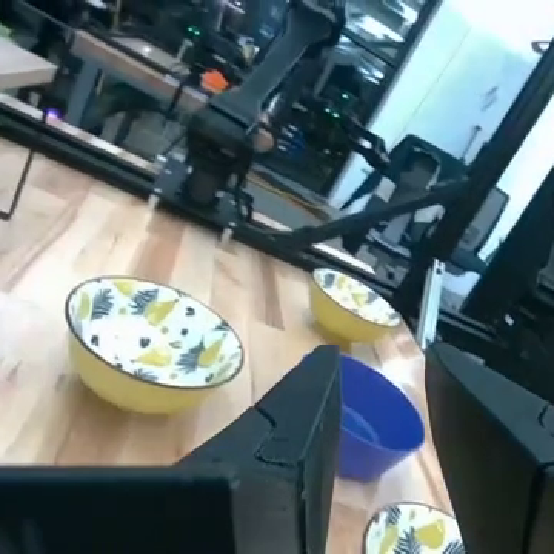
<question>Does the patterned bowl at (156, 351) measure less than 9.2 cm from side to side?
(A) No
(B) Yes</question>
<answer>A</answer>
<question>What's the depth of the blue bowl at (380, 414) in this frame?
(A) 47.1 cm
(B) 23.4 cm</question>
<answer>A</answer>
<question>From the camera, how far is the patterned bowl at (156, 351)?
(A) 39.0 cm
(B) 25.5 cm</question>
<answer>A</answer>
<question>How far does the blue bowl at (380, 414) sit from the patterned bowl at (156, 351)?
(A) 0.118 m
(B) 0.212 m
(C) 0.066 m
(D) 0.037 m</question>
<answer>B</answer>
